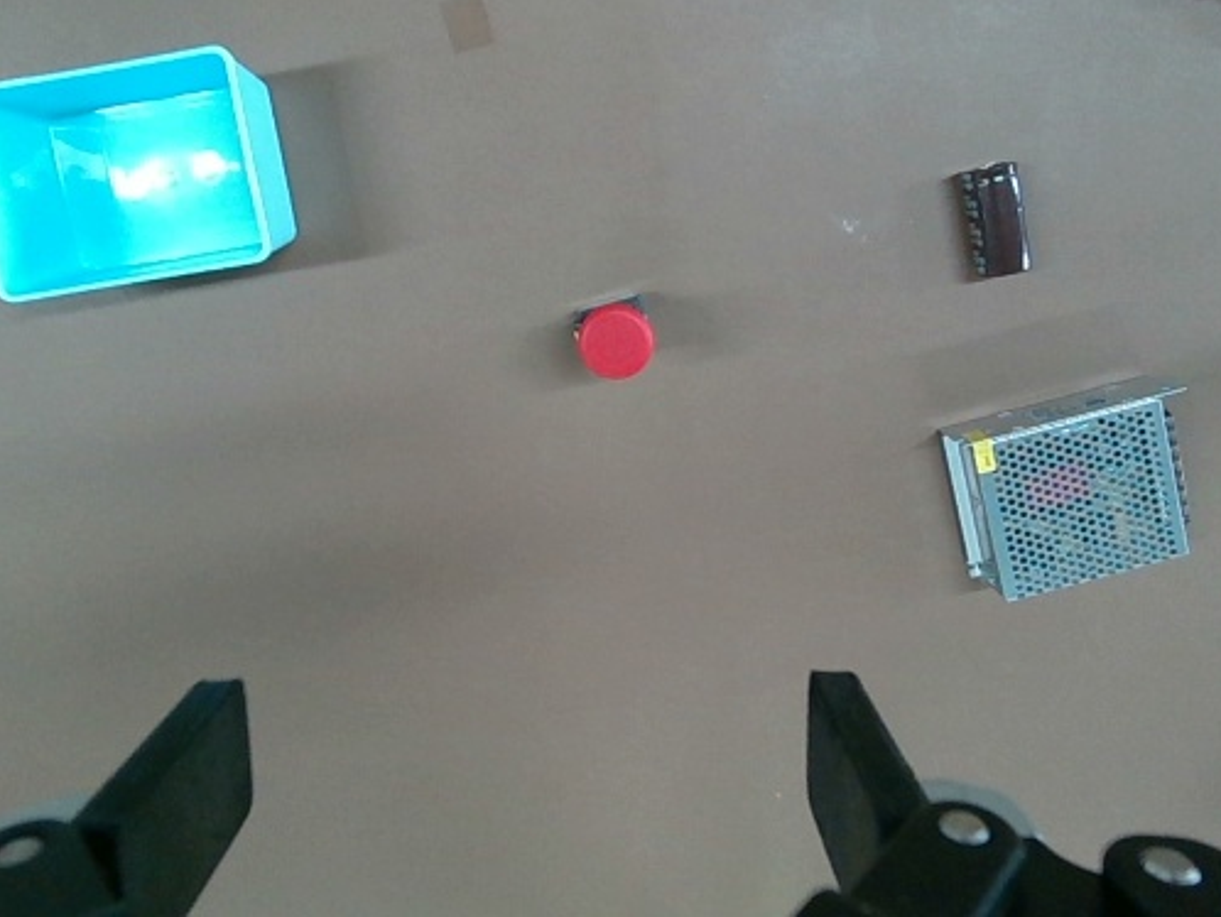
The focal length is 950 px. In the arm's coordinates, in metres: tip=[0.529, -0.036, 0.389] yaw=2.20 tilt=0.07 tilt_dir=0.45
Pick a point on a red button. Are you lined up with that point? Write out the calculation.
Red button: pixel (614, 342)
Where the gripper would land: (581, 357)
Error right in the picture ≈ 0.017 m
Error up in the picture ≈ 0.006 m
Picture right, in the arm's axes = (cos(yaw), sin(yaw)) = (cos(2.20), sin(2.20)) = (-0.589, 0.808)
Picture up, in the arm's axes = (-sin(yaw), cos(yaw)) = (-0.808, -0.589)
Move = error right × picture right + error up × picture up = 0.017 × (-0.589, 0.808) + 0.006 × (-0.808, -0.589) = (-0.015, 0.010) m
New position = tip + move = (0.529, -0.036) + (-0.015, 0.010) = (0.514, -0.026) m
Distance to move = √((-0.015)² + 0.010²) = 0.018 m
Lined up (within 0.02 m)? 0.018 < 0.02, so yes
